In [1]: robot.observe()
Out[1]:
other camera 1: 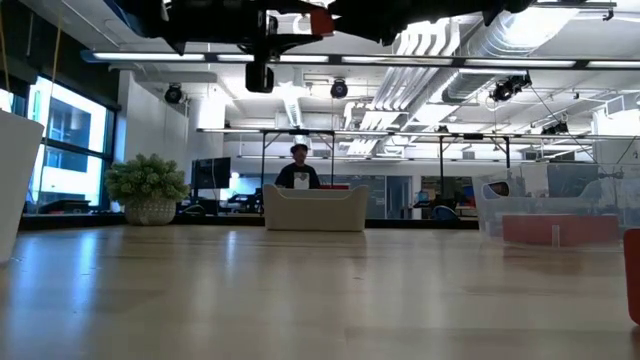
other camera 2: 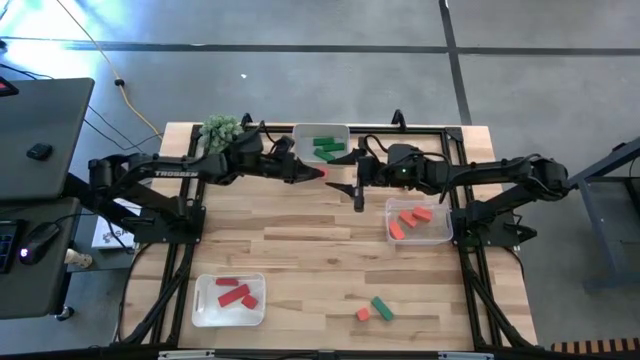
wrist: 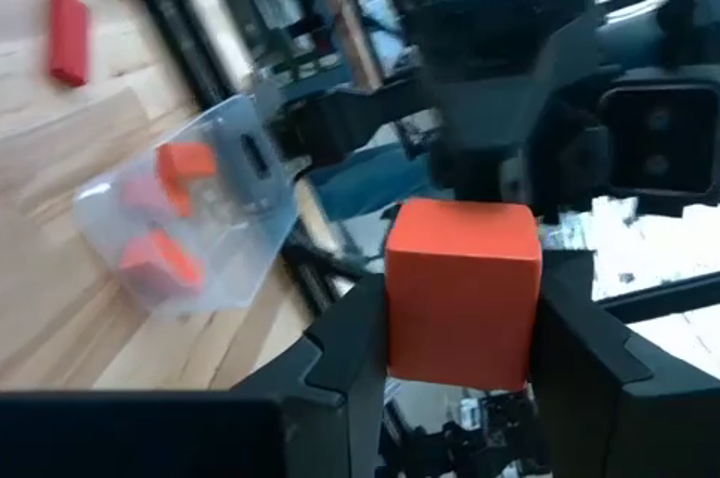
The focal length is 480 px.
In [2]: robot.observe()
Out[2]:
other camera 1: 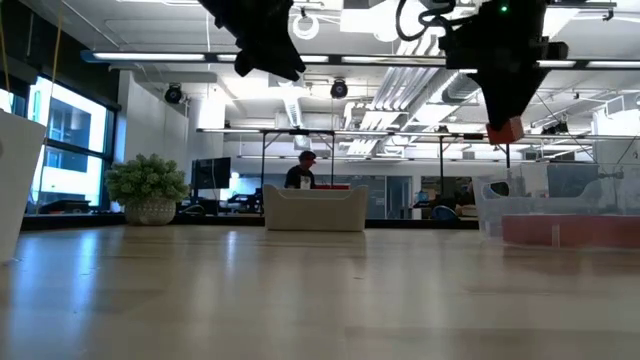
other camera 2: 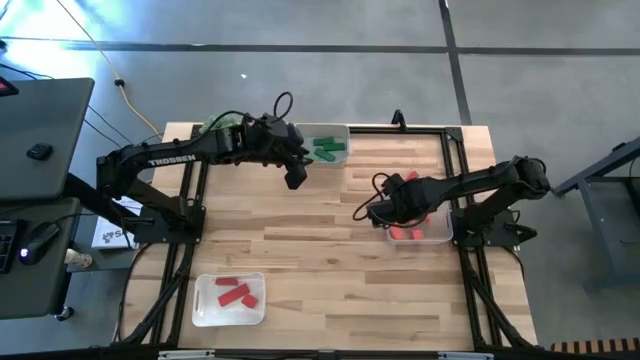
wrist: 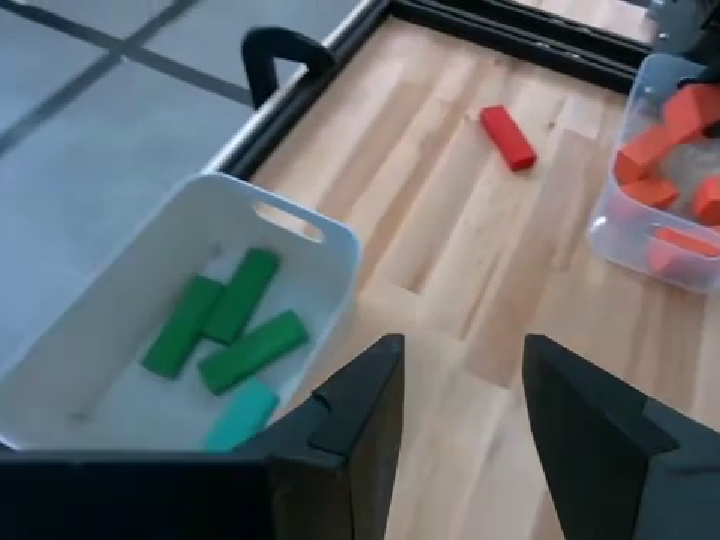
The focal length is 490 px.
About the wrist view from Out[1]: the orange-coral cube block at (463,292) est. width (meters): 0.03
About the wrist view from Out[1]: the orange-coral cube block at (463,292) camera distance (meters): 0.09
